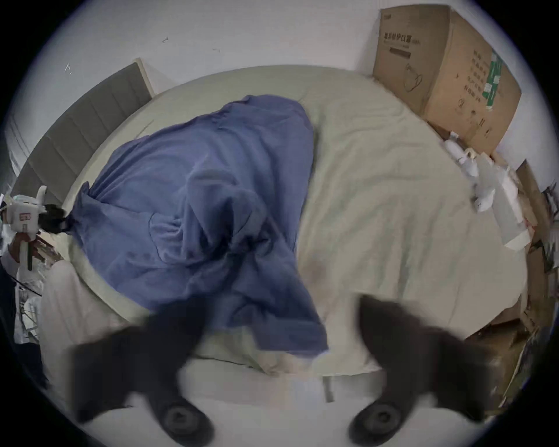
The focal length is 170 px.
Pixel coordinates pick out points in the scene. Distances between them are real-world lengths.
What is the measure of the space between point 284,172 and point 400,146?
25.7cm

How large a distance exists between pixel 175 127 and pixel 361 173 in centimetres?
35.9

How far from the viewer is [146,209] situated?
0.18 metres

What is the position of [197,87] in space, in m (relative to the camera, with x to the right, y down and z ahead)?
(-0.293, -0.489, 0.411)

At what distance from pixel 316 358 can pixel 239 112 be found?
37.7cm

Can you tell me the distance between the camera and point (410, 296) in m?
0.13

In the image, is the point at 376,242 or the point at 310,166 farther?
the point at 310,166

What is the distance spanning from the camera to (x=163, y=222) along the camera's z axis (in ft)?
0.66

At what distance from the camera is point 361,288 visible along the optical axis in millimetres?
142

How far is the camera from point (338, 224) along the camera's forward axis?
17.2cm

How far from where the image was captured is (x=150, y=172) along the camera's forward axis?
0.21m

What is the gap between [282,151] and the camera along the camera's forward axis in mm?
205

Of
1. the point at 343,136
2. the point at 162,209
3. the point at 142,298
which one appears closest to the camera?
the point at 142,298

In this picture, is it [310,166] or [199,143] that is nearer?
[310,166]

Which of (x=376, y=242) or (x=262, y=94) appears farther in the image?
(x=262, y=94)

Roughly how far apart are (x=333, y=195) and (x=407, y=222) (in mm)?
108

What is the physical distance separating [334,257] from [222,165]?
0.718ft

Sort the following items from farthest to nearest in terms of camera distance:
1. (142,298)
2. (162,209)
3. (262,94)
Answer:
(262,94) → (162,209) → (142,298)

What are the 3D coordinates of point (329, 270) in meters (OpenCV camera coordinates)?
(0.049, 0.045, 0.152)

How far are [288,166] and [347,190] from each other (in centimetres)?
7.8

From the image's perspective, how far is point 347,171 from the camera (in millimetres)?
207

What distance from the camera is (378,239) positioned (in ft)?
0.54

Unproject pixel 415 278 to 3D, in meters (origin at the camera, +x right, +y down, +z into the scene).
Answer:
(0.157, 0.063, 0.142)
